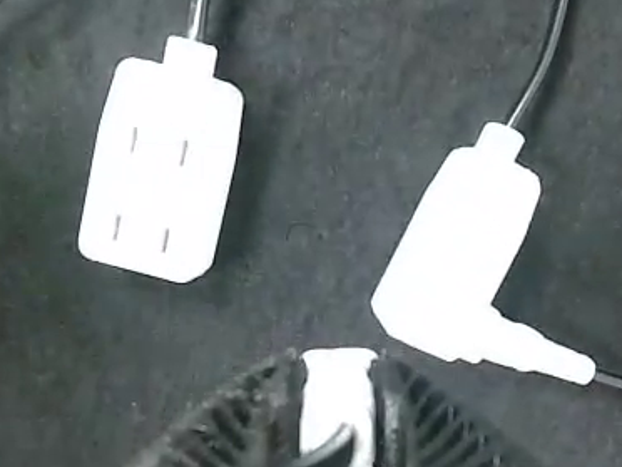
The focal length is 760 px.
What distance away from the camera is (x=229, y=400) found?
117 millimetres

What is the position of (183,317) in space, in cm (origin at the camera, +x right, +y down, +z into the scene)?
(-3.4, 2.2, 20.6)

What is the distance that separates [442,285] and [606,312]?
0.187 feet

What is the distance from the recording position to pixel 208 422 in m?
0.111

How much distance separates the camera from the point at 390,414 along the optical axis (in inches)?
4.60

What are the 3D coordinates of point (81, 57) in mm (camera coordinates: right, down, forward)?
(-57, -44, 201)

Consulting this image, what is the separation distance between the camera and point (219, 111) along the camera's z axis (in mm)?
179

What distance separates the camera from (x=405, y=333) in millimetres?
174

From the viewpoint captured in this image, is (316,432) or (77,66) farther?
(77,66)

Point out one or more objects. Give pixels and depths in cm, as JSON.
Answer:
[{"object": "white L-shaped plastic plug", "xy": [455, 260], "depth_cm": 17.1}]

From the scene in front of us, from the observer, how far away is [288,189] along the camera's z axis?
200 mm

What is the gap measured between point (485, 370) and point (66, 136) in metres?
0.126

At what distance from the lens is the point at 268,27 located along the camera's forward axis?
19.7 cm

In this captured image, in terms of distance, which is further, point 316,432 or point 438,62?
point 438,62

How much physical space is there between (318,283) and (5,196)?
8.3cm

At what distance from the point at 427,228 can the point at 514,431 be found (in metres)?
0.067

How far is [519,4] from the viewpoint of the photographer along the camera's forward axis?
19.2 cm
